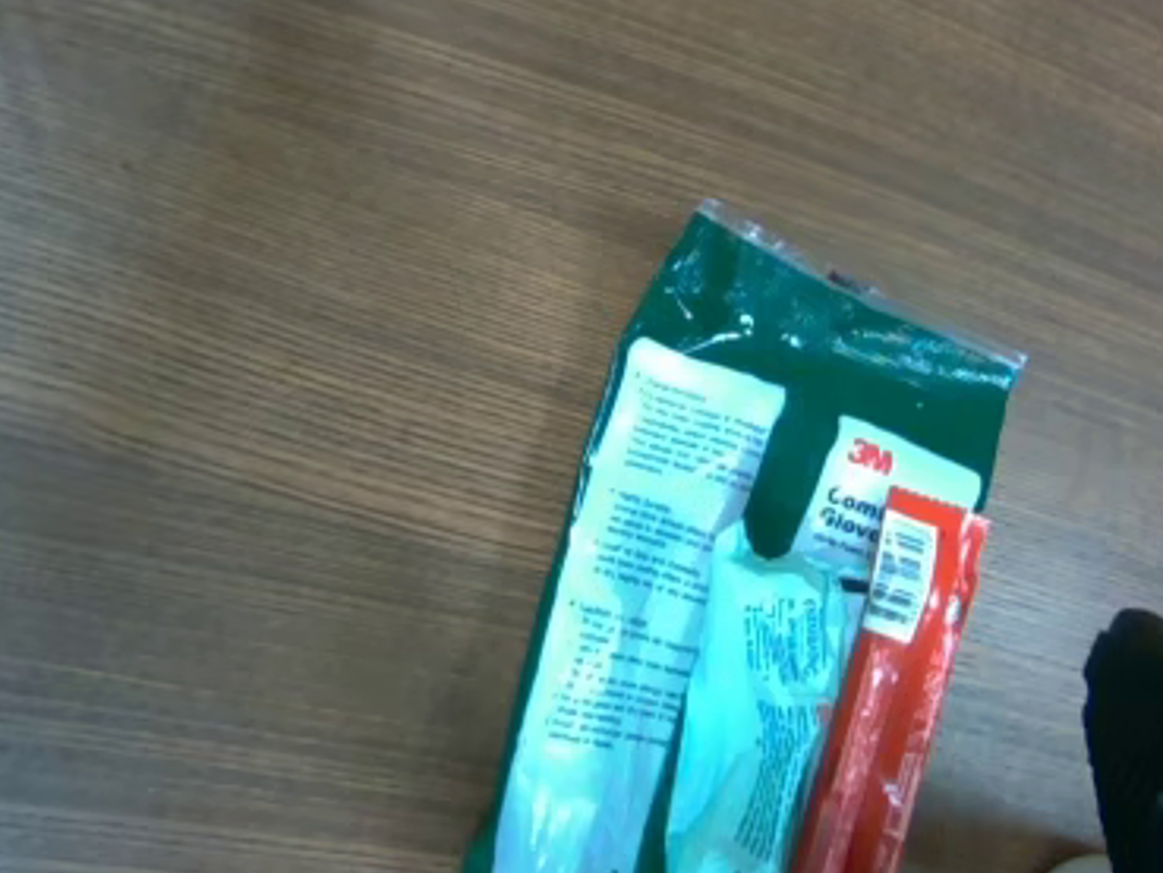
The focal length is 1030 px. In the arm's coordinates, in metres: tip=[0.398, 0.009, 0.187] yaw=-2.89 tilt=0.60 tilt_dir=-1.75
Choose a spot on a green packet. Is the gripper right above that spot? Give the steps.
Green packet: pixel (792, 401)
Spot straight below the gripper: (354, 488)
Offset right in the picture ≈ 0.130 m
Offset up in the picture ≈ 0.027 m
Picture right, in the arm's axes = (cos(yaw), sin(yaw)) = (cos(-2.89), sin(-2.89)) = (-0.969, -0.249)
Picture up, in the arm's axes = (-sin(yaw), cos(yaw)) = (0.249, -0.969)
Move = offset right × picture right + offset up × picture up = 0.130 × (-0.969, -0.249) + 0.027 × (0.249, -0.969) = (-0.119, -0.059) m
Goal = tip + move = (0.398, 0.009) + (-0.119, -0.059) = (0.279, -0.050) m
Length of the move = √((-0.119)² + (-0.059)²) = 0.133 m
Lined up (within 0.02 m)? 0.133 ≥ 0.02, so no
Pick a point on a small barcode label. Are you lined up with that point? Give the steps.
Small barcode label: pixel (906, 562)
Spot straight below the gripper: (354, 488)
Offset right in the picture ≈ 0.144 m
Offset up in the picture ≈ -0.016 m
Picture right, in the arm's axes = (cos(yaw), sin(yaw)) = (cos(-2.89), sin(-2.89)) = (-0.969, -0.249)
Picture up, in the arm's axes = (-sin(yaw), cos(yaw)) = (0.249, -0.969)
Move = offset right × picture right + offset up × picture up = 0.144 × (-0.969, -0.249) + (-0.016) × (0.249, -0.969) = (-0.144, -0.020) m
Goal = tip + move = (0.398, 0.009) + (-0.144, -0.020) = (0.254, -0.011) m
Length of the move = √((-0.144)² + (-0.020)²) = 0.145 m
Lined up (within 0.02 m)? 0.145 ≥ 0.02, so no
